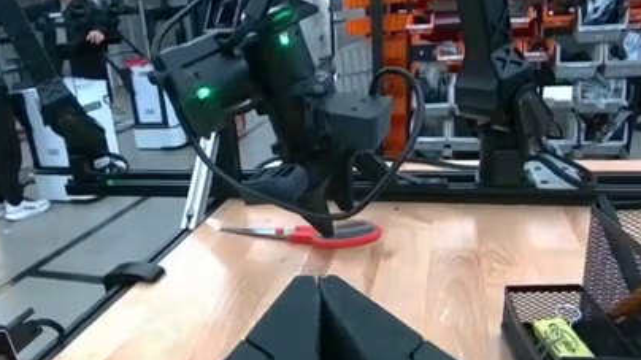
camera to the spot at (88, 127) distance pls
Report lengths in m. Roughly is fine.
0.75 metres.
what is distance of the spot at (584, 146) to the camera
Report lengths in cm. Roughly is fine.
203 centimetres.
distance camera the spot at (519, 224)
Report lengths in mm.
575 millimetres.
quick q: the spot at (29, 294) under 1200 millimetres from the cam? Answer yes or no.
No.
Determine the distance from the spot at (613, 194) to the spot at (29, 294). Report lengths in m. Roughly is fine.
2.41 metres.
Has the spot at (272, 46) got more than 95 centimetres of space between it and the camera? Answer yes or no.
No.
